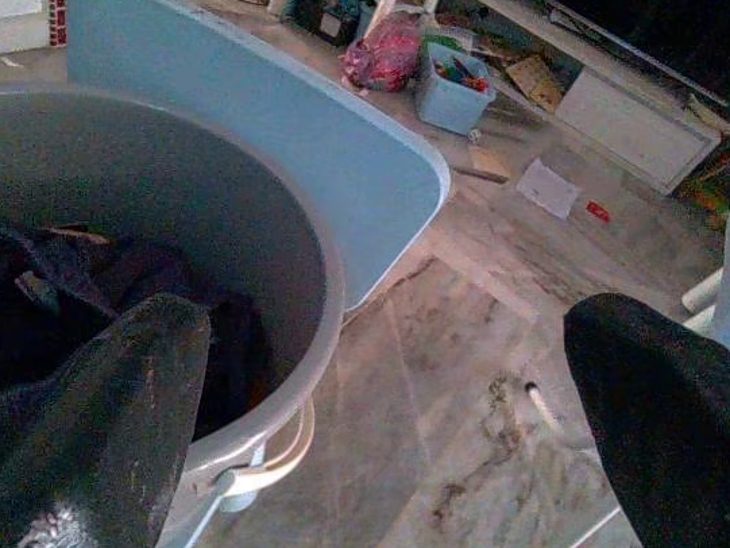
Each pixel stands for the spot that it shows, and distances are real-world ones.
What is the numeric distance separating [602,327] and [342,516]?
860mm

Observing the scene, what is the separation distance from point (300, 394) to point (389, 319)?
2.920 ft

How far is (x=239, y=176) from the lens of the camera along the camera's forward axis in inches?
17.35

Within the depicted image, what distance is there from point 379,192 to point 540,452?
33.14 inches

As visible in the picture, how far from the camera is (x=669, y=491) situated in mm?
75

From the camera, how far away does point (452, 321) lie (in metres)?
1.241

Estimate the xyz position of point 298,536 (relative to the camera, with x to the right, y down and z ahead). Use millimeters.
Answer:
(-99, 392, 813)

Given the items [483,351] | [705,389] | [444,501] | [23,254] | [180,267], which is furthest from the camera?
[483,351]

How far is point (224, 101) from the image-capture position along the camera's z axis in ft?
1.482

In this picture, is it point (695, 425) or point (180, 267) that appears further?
point (180, 267)

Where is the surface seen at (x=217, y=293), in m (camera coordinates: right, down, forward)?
(-0.113, 0.015, 0.418)

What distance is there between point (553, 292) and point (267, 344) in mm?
1182

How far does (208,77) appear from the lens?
1.465ft

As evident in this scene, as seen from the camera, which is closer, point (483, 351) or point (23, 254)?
point (23, 254)

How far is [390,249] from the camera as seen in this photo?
0.464 meters

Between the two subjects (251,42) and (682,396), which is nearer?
(682,396)

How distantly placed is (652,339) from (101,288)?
1.143ft

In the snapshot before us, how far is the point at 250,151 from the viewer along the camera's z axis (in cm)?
43.8

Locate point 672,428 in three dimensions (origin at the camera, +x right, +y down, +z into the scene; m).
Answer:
(0.041, 0.020, 0.073)

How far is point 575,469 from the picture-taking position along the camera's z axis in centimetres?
109.6

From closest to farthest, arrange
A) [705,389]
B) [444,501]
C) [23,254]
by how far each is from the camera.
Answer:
[705,389] → [23,254] → [444,501]

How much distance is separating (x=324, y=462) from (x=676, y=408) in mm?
892

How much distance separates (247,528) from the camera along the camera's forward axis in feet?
2.605
